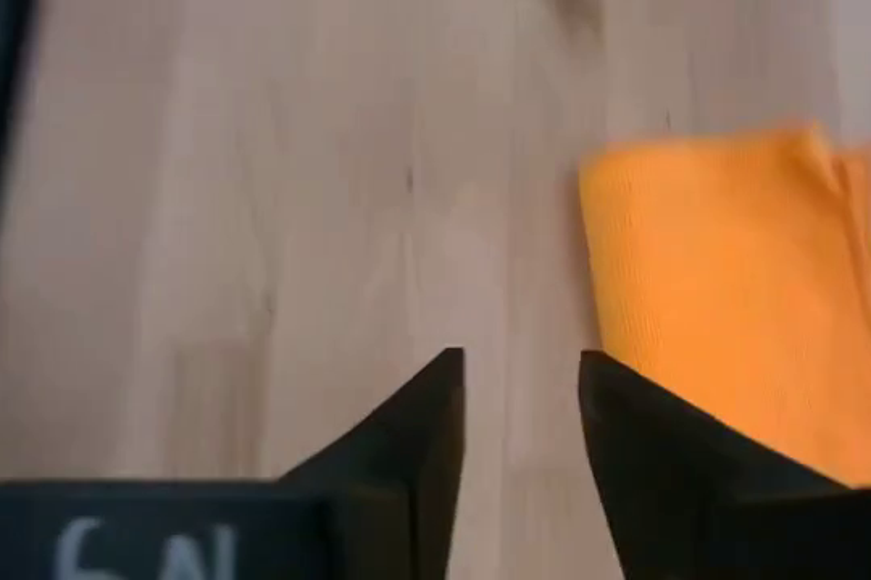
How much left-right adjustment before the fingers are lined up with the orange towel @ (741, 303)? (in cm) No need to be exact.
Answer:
My estimate is 11 cm to the right.
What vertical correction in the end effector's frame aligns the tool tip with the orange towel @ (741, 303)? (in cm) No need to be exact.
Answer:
Go 3 cm down.
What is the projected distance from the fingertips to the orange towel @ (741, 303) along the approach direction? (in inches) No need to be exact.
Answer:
It's 5 in.
